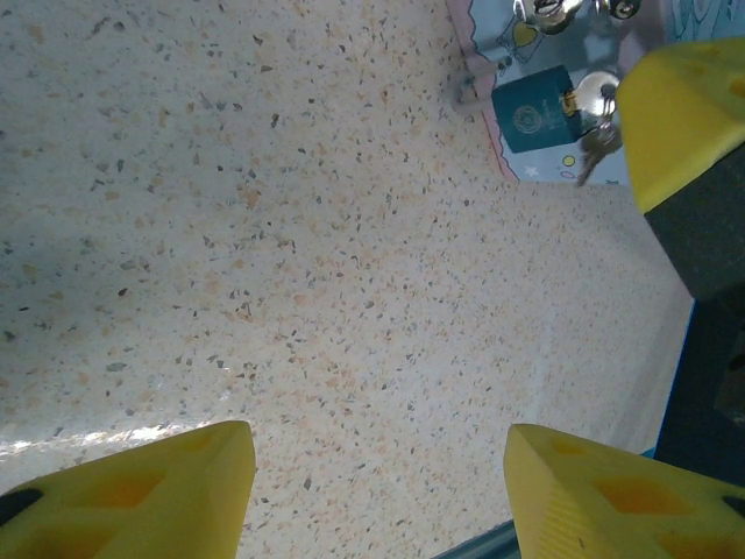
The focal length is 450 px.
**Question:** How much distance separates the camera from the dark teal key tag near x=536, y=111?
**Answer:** 15.5 cm

